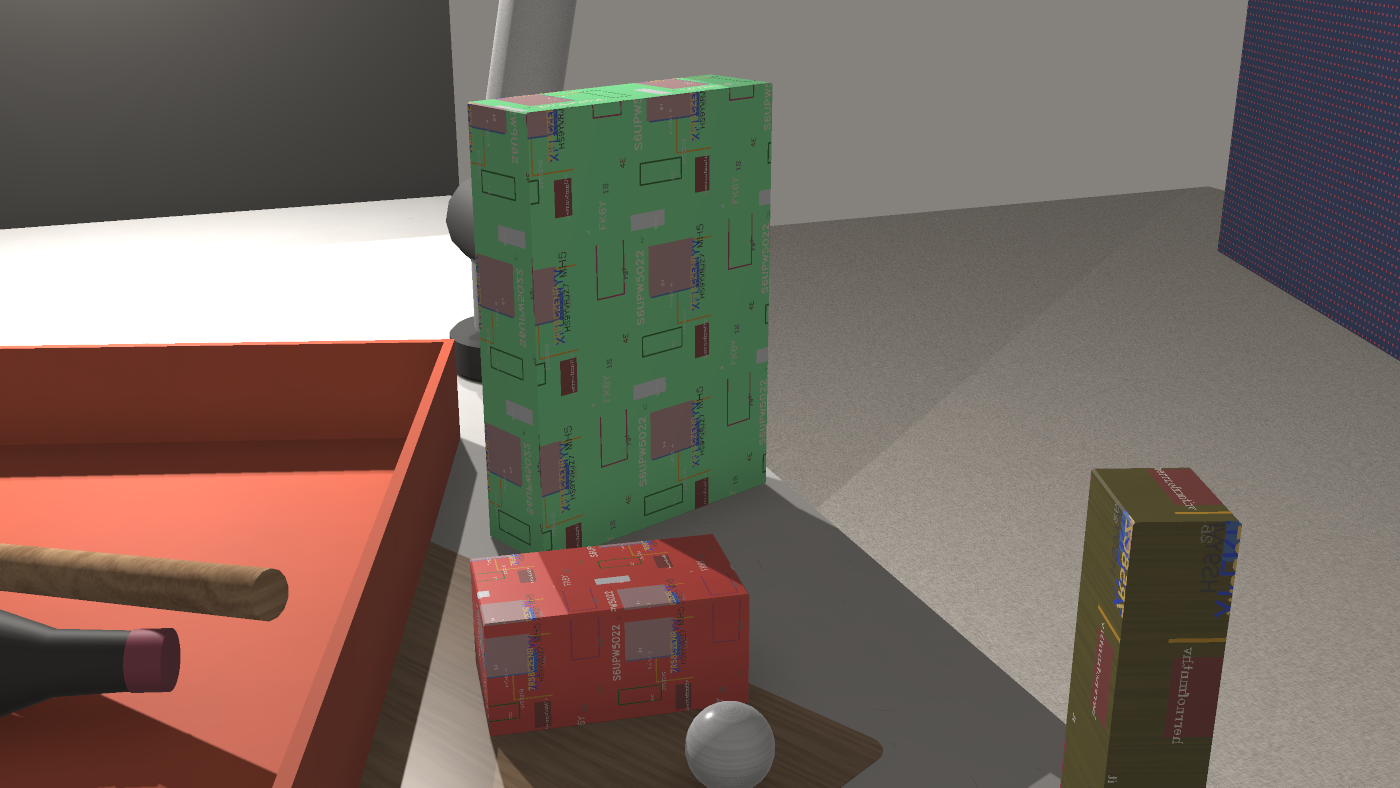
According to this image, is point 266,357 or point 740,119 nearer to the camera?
point 740,119

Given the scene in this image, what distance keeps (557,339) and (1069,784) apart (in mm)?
410

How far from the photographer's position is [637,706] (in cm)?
69.2

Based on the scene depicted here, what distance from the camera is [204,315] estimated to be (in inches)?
53.01

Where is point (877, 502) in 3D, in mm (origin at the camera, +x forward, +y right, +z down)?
(3183, 393, 240)

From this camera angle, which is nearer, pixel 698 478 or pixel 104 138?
pixel 698 478

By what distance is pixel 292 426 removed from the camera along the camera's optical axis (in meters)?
1.033

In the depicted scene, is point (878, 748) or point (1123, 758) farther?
point (878, 748)

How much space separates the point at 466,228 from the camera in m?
1.134

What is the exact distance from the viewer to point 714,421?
0.919 meters

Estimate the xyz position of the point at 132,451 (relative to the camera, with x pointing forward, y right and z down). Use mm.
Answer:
(1015, -401, 41)

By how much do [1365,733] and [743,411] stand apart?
1.812m

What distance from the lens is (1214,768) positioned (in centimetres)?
222.4

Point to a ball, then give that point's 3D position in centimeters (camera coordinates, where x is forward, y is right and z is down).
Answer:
(729, 746), at (61.7, 1.3, 15.1)

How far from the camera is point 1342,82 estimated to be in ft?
14.528

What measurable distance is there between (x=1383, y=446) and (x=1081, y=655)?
11.094 feet

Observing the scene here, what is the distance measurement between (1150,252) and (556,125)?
16.128 ft

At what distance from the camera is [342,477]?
0.971 metres
